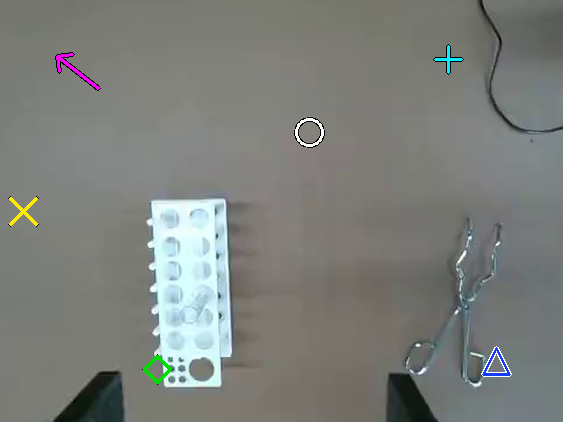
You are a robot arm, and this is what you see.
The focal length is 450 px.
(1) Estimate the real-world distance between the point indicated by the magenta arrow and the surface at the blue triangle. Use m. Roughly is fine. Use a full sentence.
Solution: The point indicated by the magenta arrow and the surface at the blue triangle sit about 0.73 m from each other.
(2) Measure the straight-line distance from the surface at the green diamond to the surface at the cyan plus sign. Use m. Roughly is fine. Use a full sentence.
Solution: The real-world distance between the surface at the green diamond and the surface at the cyan plus sign is approximately 0.58 m.
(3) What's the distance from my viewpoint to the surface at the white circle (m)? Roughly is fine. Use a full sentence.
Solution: Judging by eye, the surface at the white circle is 0.60 m from the camera.
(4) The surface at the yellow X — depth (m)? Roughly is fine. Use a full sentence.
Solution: In this image, the depth of the surface at the yellow X is roughly 0.62 m.
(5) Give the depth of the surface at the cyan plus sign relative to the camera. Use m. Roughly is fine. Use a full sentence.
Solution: In this image, the depth of the surface at the cyan plus sign is roughly 0.59 m.
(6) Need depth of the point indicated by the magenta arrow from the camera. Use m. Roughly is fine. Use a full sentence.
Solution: The point indicated by the magenta arrow is at a depth of 0.60 m.
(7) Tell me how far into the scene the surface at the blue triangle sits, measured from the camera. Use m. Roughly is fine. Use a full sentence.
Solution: Seen from the camera, the surface at the blue triangle lies at a depth of 0.61 m.
